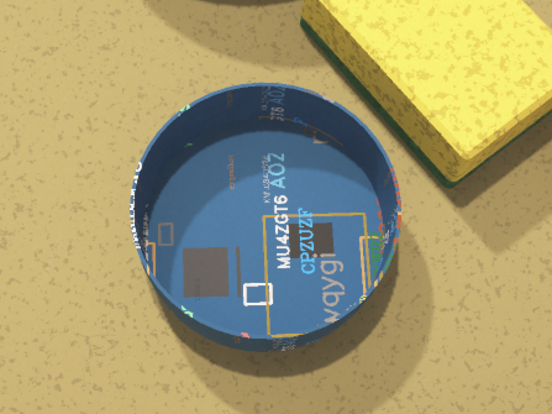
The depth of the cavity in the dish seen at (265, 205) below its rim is 2.5 centimeters.
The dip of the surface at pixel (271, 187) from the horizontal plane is 0 deg.
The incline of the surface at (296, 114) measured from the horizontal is 87 deg.
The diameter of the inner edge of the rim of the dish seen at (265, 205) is 8.6 centimeters.
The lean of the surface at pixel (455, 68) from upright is 90 deg.
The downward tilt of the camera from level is 70 deg.
